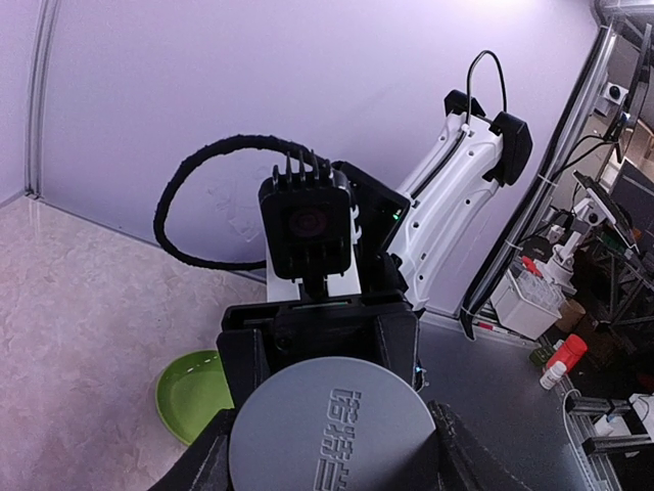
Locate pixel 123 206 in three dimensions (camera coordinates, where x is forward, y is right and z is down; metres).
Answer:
(0.668, -0.427, -0.083)

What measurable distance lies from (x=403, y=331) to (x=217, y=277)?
1.648 ft

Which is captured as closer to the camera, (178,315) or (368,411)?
(368,411)

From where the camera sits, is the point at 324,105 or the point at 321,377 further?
the point at 324,105

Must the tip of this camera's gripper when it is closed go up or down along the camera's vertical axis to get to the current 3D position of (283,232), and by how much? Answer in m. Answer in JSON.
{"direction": "up", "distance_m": 0.056}

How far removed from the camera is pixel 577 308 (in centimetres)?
264.5

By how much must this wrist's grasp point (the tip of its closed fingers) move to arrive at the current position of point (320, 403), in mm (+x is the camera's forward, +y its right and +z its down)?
(-16, -3, -14)

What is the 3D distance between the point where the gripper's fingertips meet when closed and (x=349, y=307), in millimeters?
88

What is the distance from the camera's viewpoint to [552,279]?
1.116 metres

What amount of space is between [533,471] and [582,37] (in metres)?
0.758

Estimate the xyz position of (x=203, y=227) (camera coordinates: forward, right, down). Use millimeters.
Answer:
(687, -246, -36)

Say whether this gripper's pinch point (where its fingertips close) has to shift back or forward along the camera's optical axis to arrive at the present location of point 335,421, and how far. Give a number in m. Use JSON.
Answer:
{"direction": "back", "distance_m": 0.017}

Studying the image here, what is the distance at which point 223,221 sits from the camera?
2.229ft

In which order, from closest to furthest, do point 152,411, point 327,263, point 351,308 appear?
point 327,263 < point 351,308 < point 152,411

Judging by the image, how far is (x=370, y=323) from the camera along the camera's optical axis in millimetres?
171

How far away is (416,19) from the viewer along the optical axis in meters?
0.493

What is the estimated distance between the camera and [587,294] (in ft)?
10.202

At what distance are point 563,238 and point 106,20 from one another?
59.65 inches

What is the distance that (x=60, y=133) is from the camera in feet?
1.937

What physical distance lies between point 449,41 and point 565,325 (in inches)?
122.67

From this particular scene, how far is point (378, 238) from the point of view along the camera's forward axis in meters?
0.268

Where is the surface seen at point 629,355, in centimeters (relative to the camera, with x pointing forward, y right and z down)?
(237.4, 274.7, 99.5)

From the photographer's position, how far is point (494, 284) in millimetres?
698

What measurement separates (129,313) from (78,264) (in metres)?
0.144

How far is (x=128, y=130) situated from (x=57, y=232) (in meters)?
0.234

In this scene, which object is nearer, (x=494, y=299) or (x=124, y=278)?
(x=124, y=278)

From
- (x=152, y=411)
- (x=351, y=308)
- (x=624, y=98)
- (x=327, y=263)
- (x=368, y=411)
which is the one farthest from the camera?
(x=624, y=98)
